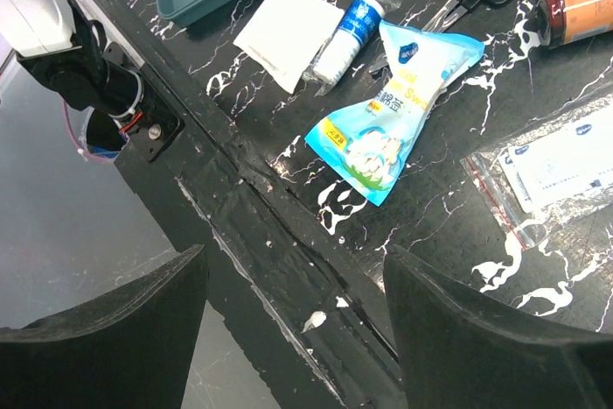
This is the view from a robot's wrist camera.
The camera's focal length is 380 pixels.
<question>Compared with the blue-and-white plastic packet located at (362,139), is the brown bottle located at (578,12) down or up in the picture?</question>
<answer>up</answer>
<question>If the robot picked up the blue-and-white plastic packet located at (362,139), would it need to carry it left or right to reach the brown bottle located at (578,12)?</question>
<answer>right</answer>
